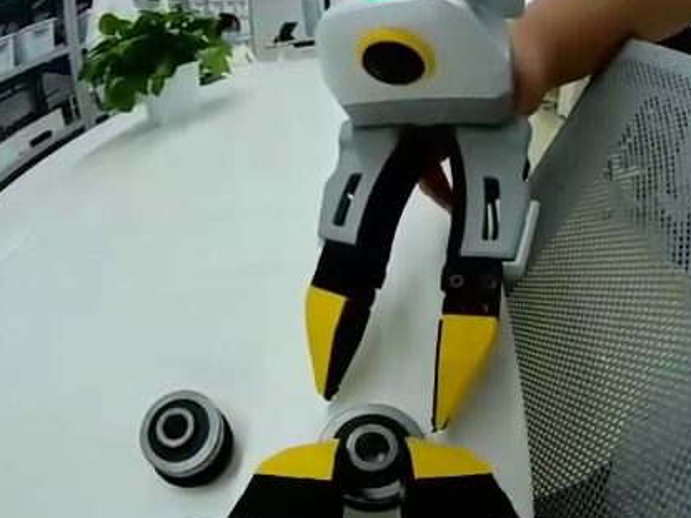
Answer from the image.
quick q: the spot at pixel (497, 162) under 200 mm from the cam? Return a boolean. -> True
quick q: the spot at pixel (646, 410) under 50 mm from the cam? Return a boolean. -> False
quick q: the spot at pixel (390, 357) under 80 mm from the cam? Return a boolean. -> False
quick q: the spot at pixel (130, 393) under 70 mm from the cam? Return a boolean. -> False
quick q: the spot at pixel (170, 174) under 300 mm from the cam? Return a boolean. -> False
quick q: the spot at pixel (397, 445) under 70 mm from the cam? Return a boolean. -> False
